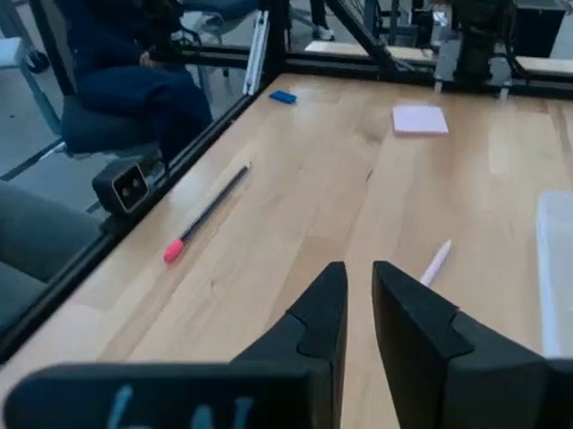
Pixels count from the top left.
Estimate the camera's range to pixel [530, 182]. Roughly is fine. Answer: Approx. 45 cm.
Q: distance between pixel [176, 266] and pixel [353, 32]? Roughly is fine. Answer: Approx. 51 cm.
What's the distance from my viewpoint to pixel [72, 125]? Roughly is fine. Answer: Approx. 124 cm.
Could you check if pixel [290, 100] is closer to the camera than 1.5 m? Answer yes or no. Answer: Yes.
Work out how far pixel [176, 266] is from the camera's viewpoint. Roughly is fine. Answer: Approx. 40 cm.
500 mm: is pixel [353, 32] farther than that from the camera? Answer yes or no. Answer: Yes.
